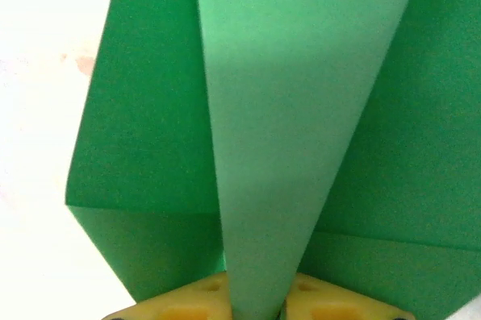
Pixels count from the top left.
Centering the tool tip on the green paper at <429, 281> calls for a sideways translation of 3 centimeters right.
